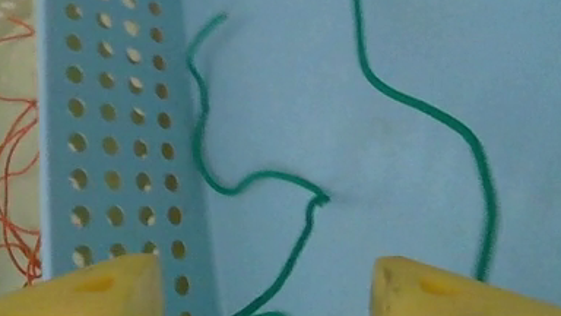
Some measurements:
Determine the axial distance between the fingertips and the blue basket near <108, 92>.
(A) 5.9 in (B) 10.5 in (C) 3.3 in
(A) 5.9 in

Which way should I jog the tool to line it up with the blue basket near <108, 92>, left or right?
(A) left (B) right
(A) left

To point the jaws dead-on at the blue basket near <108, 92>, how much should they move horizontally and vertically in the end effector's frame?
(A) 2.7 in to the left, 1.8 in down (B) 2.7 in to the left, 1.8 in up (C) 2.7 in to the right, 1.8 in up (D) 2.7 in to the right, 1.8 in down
(A) 2.7 in to the left, 1.8 in down

